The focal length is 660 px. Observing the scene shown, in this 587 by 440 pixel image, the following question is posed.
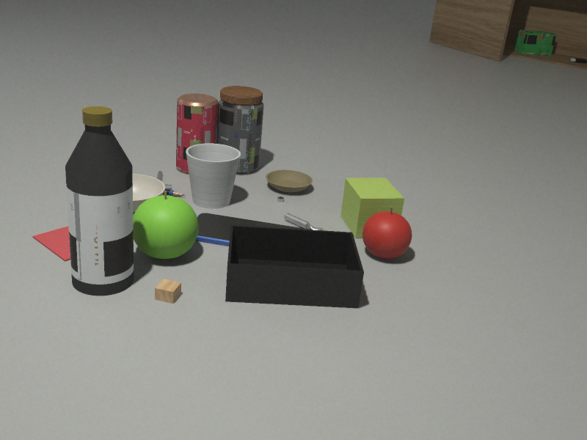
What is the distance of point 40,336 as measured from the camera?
66.8 cm

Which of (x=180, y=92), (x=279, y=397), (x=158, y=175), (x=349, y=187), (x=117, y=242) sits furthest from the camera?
(x=180, y=92)

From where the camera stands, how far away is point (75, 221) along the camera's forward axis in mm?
712

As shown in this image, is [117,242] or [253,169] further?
[253,169]

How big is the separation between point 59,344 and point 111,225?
13.5 cm

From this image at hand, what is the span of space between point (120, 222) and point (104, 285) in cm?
7.7

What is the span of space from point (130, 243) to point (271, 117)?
750mm

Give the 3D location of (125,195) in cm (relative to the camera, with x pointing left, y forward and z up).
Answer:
(18.1, 71.3, 2.6)

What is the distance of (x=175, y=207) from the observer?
0.80 m

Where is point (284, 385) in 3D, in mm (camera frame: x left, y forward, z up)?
(9, 633, -158)

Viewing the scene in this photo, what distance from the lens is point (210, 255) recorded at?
853 millimetres

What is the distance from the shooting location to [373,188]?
3.100 feet

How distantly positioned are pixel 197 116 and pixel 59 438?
2.017 feet

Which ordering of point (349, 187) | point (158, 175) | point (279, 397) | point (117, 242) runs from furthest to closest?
point (158, 175)
point (349, 187)
point (117, 242)
point (279, 397)

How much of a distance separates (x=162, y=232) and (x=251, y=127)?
35.0 centimetres

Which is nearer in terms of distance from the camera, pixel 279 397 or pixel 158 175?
pixel 279 397

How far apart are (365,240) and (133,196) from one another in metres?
0.35

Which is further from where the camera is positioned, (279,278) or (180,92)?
(180,92)

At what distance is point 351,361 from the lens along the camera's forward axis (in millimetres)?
676

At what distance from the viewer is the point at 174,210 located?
80.0 centimetres

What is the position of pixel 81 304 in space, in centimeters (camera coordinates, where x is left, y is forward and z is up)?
(23.2, 72.5, -9.3)

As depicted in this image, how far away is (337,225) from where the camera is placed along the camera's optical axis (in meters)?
0.97

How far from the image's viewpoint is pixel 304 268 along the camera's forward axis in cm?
74.4
